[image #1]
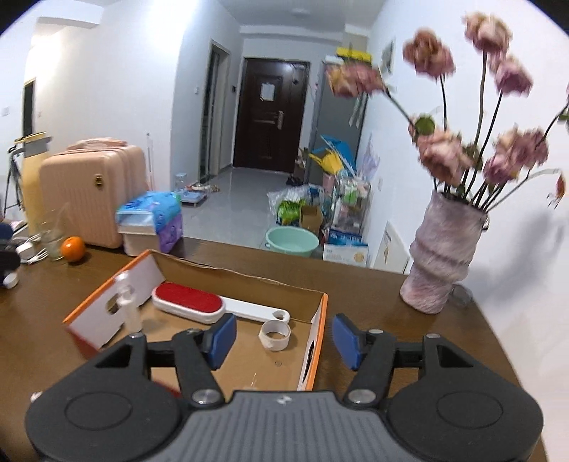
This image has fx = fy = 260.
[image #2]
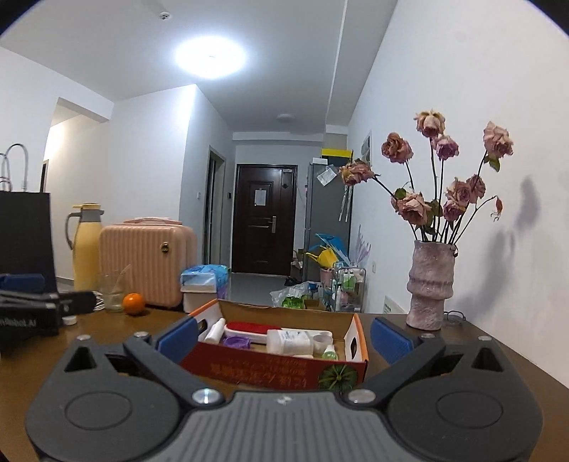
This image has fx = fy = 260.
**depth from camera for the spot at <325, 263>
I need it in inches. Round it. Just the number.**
112

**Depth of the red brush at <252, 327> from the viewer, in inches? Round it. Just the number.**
22

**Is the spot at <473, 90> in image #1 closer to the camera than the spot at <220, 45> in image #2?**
yes

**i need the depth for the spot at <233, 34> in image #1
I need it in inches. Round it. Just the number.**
120

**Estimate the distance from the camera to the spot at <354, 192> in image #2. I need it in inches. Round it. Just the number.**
117

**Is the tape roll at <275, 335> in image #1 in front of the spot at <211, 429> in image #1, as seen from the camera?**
no

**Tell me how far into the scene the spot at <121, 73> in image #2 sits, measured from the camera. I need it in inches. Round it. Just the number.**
82

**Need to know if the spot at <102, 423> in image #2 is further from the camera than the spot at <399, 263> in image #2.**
no

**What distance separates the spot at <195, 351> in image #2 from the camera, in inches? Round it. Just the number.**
15

